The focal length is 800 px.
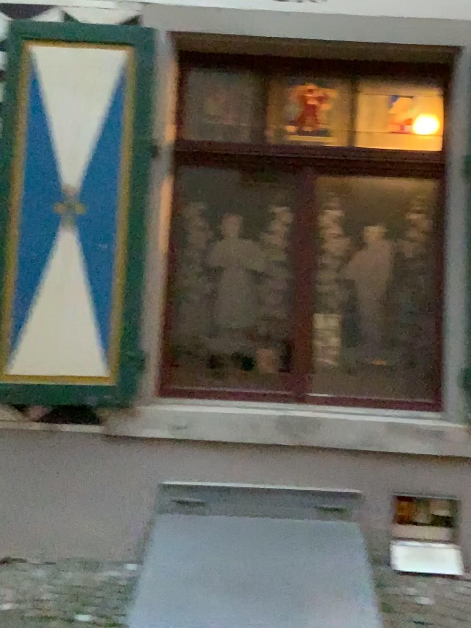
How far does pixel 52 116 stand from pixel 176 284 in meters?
1.06

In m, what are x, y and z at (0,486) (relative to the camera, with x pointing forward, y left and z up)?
(4.02, 1.13, -0.83)

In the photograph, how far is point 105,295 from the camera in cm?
395

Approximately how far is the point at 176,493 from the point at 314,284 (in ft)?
4.09

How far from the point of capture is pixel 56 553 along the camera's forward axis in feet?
13.0

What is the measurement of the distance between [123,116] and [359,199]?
1.30 metres

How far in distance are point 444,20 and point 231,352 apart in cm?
205

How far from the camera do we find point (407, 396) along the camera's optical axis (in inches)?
162

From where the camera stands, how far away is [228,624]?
3.12 meters

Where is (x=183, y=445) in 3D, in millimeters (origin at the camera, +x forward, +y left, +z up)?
(3956, 249, -631)

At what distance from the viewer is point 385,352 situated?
4.15m

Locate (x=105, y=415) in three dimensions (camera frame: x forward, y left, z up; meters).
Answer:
(3.97, 0.63, -0.49)

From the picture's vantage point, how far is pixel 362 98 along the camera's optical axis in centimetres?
438

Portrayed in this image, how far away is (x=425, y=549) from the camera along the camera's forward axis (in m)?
3.81

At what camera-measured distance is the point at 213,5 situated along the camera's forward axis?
13.3ft

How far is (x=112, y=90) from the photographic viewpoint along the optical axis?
4004mm

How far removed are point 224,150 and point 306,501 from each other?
1834 mm

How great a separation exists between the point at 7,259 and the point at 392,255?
6.44ft
